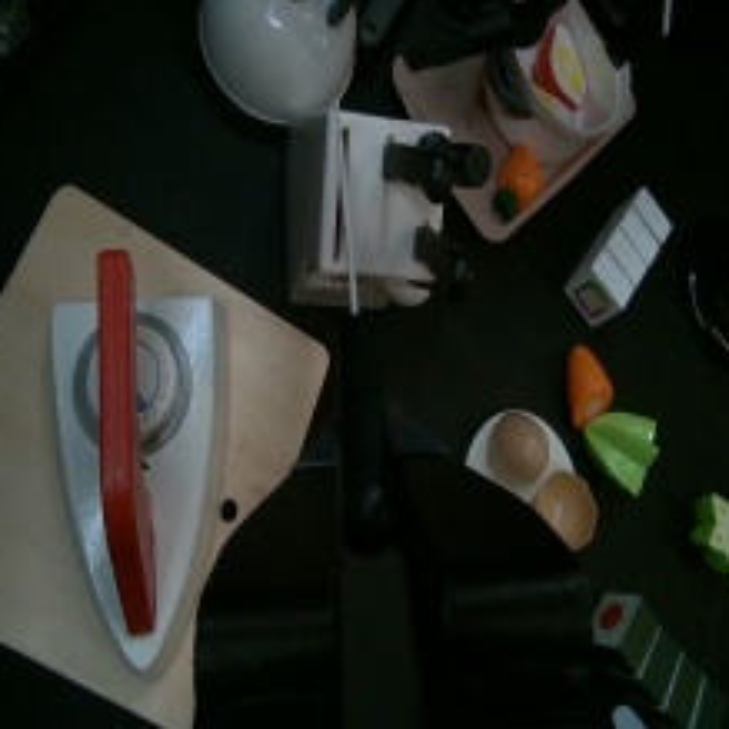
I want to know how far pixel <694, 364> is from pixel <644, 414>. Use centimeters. 7.1 centimeters
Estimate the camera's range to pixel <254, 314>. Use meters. 0.263 meters
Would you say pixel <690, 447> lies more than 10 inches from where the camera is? yes
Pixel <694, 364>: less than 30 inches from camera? yes
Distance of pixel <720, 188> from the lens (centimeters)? 52.3 centimeters
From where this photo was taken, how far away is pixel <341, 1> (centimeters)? 36.2 centimeters
